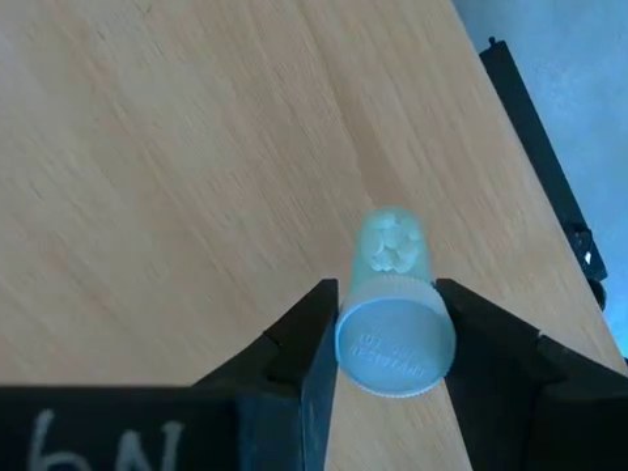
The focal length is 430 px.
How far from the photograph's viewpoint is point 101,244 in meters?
0.146

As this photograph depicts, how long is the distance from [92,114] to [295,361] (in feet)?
0.380

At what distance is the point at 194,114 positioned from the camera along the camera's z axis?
5.62 inches

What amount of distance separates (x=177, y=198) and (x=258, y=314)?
49 millimetres

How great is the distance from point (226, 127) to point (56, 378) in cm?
10.4

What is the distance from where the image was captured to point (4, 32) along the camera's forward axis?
0.135 m

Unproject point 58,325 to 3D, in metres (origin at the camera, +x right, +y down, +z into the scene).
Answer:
(-0.087, 0.030, 0.148)

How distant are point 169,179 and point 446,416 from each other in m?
0.137

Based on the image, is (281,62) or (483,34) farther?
(483,34)

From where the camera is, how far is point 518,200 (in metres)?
0.155

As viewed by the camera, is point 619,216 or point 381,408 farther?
point 619,216

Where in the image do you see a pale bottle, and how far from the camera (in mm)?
[387, 314], 85 mm

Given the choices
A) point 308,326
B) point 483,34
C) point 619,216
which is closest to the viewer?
point 308,326

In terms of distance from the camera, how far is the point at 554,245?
158 millimetres

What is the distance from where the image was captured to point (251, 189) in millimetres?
148

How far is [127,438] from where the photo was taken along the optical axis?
0.037 meters

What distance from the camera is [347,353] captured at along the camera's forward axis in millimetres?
88

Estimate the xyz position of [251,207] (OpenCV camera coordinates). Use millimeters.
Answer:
(-21, -10, 148)
